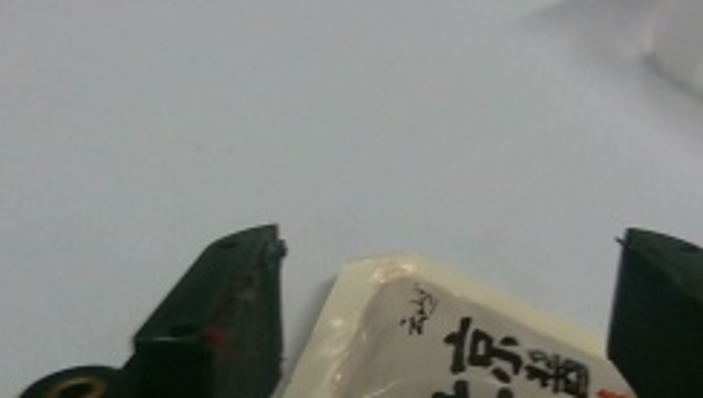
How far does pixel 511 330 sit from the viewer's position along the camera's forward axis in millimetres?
159

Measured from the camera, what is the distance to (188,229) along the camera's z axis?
0.190 metres

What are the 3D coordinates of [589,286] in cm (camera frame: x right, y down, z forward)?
(7.4, 2.7, 19.0)

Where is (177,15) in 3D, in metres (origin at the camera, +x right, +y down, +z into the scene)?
(-0.071, -0.075, 0.271)

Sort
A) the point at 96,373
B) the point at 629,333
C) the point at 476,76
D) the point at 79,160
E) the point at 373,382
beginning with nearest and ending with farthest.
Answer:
the point at 96,373 < the point at 629,333 < the point at 373,382 < the point at 79,160 < the point at 476,76

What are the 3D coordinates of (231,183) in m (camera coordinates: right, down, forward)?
(-0.038, -0.005, 0.205)

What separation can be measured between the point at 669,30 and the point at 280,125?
17.4 cm

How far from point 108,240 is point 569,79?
0.197 meters

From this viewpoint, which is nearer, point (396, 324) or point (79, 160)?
point (396, 324)

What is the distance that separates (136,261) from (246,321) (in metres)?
0.110

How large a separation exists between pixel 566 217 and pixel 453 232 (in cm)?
4.2

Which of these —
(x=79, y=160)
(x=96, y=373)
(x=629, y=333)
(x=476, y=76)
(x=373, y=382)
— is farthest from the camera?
(x=476, y=76)

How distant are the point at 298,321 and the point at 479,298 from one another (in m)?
0.054

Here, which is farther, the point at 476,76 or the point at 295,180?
the point at 476,76

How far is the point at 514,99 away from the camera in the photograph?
10.05 inches

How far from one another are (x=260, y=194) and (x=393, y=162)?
48 mm

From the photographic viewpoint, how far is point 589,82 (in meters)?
0.271

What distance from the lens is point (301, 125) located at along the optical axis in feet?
0.752

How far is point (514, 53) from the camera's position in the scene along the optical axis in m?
0.280

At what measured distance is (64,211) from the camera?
19.0 cm

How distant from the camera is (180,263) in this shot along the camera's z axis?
0.181 meters

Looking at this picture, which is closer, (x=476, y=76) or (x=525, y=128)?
(x=525, y=128)

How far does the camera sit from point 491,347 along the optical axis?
15.1 centimetres
